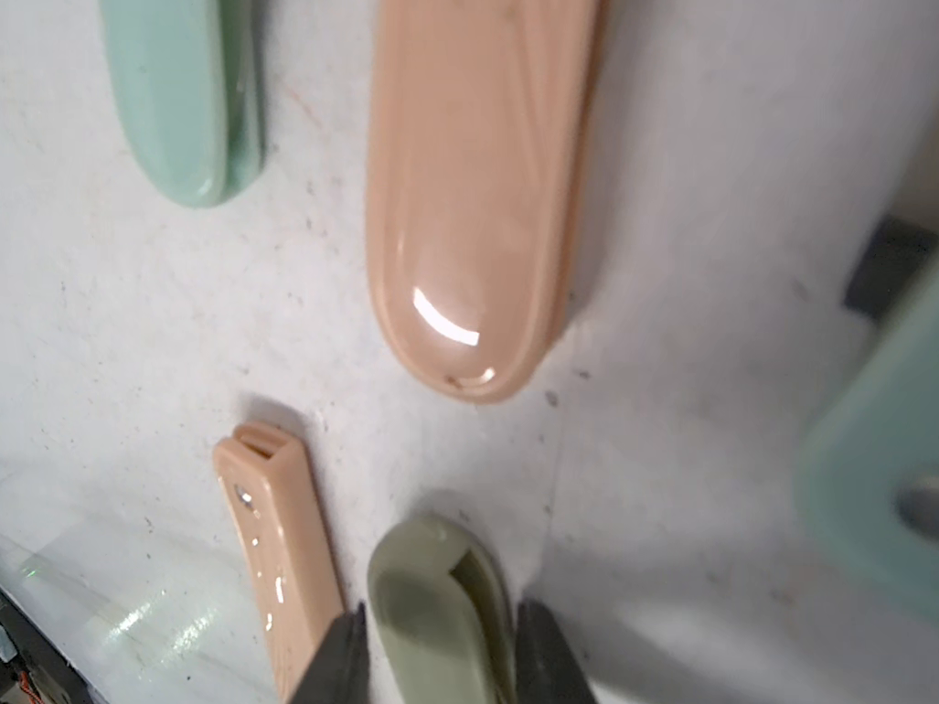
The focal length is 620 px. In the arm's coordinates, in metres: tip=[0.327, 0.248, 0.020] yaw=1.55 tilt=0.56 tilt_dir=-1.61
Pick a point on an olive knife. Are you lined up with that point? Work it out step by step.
Olive knife: at (420, 582)
Going straight down, the gripper lands at: (441, 647)
Error right in the image ≈ -0.004 m
Error up in the image ≈ 0.011 m
Image right, in the arm's axes = (cos(yaw), sin(yaw)) = (cos(1.55), sin(1.55)) = (0.021, 1.000)
Image up, in the arm's axes = (-sin(yaw), cos(yaw)) = (-1.000, 0.021)
Move = error right * image right + error up * image up = -0.004 * (0.021, 1.000) + 0.011 * (-1.000, 0.021) = (-0.011, -0.004) m
New position = tip + move = (0.327, 0.248) + (-0.011, -0.004) = (0.316, 0.244) m
Length of the move = sqrt((-0.011)^2 + (-0.004)^2) = 0.012 m
Lined up (within 0.02 m)? 0.012 < 0.02, so yes
